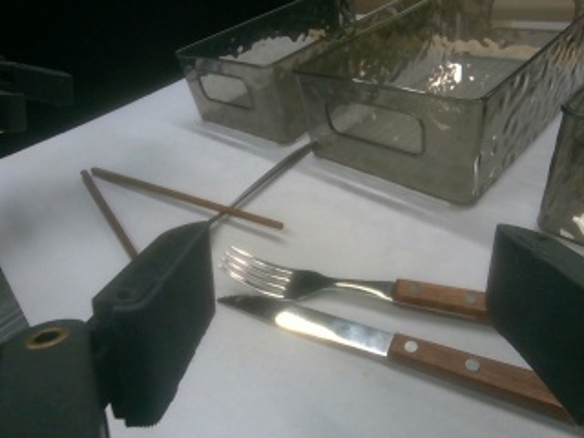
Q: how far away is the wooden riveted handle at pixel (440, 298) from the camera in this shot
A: In camera coordinates, the wooden riveted handle at pixel (440, 298) has a depth of 0.197 m.
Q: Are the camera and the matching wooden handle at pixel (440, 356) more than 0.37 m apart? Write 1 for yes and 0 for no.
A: 0
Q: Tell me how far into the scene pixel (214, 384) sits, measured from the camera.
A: Pixel (214, 384) has a depth from the camera of 0.200 m.
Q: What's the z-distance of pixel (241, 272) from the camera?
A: The camera is separated from pixel (241, 272) by 0.256 m.
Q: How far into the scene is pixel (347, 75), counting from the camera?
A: The scene depth at pixel (347, 75) is 0.350 m.
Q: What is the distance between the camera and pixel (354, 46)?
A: From the viewpoint of this photo, pixel (354, 46) is 0.349 m away.
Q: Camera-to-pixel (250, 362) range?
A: Pixel (250, 362) is at a depth of 0.205 m.
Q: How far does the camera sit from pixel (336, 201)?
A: The depth of pixel (336, 201) is 0.293 m.
